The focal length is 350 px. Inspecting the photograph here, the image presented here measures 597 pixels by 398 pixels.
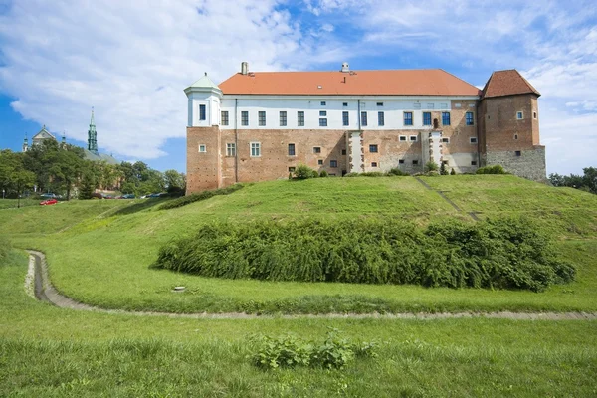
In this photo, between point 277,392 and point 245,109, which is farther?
point 245,109

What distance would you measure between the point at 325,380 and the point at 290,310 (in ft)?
19.1

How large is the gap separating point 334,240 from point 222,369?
1162 centimetres

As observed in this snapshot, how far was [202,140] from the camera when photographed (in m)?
40.3

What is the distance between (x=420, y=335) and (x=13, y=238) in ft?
116

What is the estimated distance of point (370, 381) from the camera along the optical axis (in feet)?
15.6

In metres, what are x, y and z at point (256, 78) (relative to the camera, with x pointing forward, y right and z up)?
(46.97, -5.60, 16.01)

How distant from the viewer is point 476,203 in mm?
27188

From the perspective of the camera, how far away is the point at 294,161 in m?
43.2

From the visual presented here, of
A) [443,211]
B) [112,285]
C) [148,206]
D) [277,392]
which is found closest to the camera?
[277,392]

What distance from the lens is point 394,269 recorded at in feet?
48.2

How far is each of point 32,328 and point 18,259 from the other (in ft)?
45.7

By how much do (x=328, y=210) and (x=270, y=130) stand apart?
809 inches

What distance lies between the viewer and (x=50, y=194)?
7506 centimetres

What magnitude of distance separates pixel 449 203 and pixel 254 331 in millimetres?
22804

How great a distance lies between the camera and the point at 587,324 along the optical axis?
381 inches

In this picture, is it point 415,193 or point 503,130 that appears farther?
point 503,130

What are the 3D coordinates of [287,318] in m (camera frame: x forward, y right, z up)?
(9.77, -0.32, -3.30)

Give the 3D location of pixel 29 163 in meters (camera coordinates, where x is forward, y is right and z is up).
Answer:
(79.56, -60.39, 7.93)

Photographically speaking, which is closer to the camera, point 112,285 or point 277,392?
point 277,392

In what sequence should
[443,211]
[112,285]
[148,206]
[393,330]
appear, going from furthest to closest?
[148,206]
[443,211]
[112,285]
[393,330]

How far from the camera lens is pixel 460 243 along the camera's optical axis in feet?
52.8

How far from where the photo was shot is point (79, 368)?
16.1 ft
